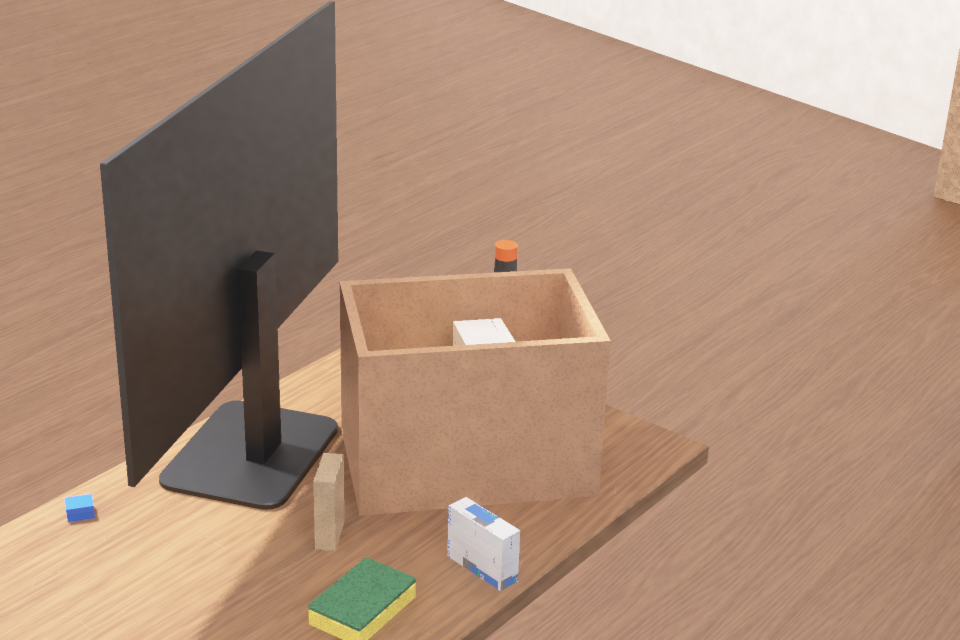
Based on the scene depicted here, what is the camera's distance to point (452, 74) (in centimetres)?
561.9

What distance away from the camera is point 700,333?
3907 millimetres

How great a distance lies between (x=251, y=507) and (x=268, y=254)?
12.18 inches

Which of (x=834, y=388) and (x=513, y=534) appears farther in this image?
(x=834, y=388)

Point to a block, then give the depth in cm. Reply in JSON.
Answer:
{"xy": [79, 507], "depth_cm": 187.9}

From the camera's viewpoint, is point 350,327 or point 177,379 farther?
point 350,327

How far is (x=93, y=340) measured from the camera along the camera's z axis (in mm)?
3783

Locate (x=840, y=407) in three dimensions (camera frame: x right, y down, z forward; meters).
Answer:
(0.826, 0.200, 3.603)

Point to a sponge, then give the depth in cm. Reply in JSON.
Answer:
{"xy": [362, 601], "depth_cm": 171.8}

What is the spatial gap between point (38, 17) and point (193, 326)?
466.7cm

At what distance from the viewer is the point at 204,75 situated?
18.143 feet

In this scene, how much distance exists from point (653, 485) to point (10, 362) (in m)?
2.14

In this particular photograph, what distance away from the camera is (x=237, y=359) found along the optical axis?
1.92 m

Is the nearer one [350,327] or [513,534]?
[513,534]

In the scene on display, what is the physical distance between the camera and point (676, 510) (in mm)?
3213

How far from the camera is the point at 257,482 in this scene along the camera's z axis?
195.1 cm

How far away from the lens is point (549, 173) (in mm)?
4813

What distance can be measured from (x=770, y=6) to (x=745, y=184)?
97.0 centimetres

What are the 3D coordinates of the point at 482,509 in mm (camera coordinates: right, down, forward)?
(3, 217, 1803)
